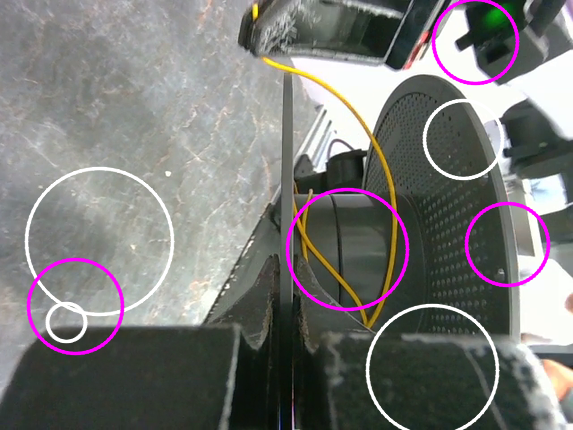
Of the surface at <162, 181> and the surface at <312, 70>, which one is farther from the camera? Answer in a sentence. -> The surface at <312, 70> is more distant.
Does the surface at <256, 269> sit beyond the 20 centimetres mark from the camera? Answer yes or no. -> Yes
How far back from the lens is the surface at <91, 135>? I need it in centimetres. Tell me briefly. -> Roughly 33.5 centimetres from the viewpoint.
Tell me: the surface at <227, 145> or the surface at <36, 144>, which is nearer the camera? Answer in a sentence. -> The surface at <36, 144> is in front.
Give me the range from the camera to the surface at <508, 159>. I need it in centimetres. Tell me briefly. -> Maybe 45.7 centimetres.
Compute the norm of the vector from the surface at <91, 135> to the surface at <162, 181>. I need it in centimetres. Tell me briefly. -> About 8.6 centimetres apart.
